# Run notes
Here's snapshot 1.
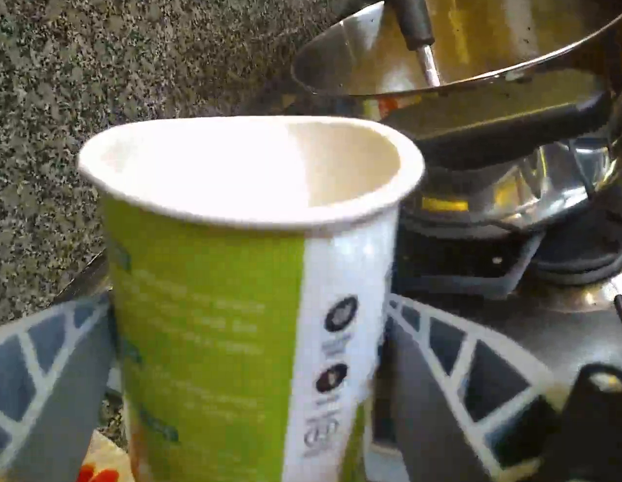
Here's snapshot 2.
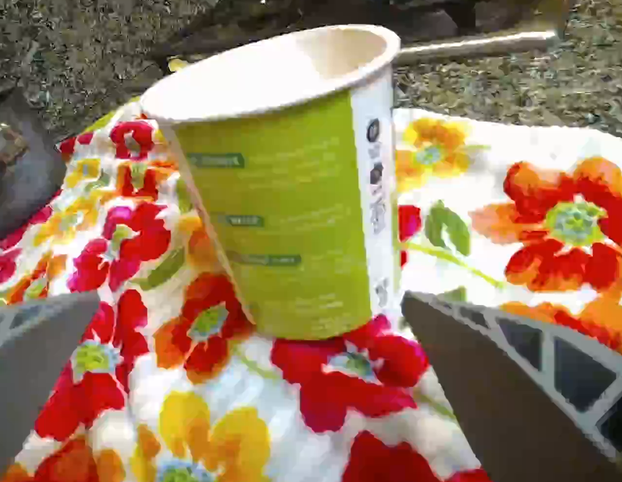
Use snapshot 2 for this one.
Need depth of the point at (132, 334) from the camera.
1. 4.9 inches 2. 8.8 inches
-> 2. 8.8 inches
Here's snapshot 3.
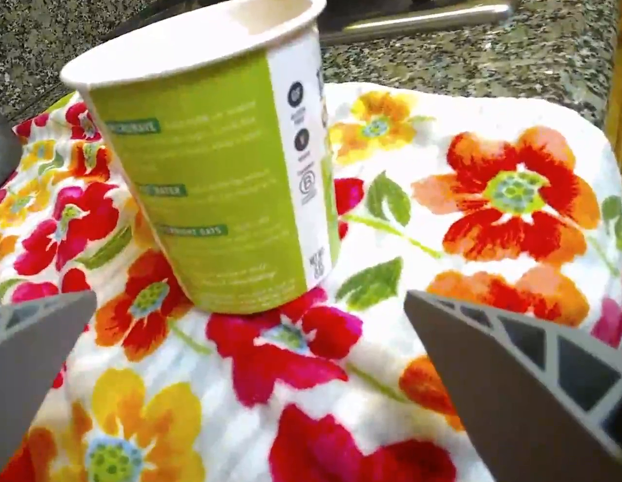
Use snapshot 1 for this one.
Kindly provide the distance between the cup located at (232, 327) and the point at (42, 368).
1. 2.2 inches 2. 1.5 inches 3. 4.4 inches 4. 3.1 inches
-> 2. 1.5 inches
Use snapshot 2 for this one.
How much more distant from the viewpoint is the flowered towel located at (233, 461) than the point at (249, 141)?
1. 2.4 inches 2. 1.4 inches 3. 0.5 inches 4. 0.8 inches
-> 2. 1.4 inches
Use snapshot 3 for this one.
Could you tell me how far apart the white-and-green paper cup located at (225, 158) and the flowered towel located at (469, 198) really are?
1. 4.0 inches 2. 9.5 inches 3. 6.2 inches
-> 1. 4.0 inches
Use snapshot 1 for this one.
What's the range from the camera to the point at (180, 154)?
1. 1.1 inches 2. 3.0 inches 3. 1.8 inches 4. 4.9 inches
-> 4. 4.9 inches
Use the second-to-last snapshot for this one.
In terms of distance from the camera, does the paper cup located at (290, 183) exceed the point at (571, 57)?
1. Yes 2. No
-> 2. No
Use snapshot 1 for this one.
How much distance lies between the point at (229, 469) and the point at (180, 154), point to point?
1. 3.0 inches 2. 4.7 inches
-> 1. 3.0 inches
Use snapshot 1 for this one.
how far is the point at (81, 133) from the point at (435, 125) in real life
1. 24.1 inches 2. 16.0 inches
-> 2. 16.0 inches
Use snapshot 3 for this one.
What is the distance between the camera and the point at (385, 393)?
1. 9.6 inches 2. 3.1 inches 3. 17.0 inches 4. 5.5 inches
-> 4. 5.5 inches
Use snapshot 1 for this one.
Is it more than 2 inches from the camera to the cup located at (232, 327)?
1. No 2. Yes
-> 2. Yes
